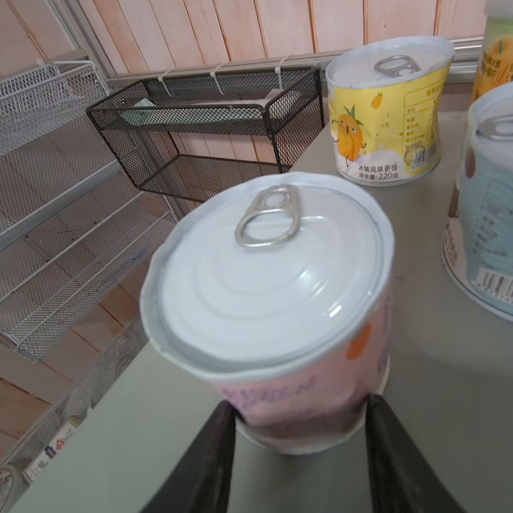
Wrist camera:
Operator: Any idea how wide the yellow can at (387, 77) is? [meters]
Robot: 0.065 meters
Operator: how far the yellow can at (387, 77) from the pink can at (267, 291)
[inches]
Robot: 5.7 inches
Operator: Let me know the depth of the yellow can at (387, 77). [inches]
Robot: 6.3 inches
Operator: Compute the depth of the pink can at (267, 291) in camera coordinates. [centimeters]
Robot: 7.5 centimeters
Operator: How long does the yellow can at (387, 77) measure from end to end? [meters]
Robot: 0.092 meters
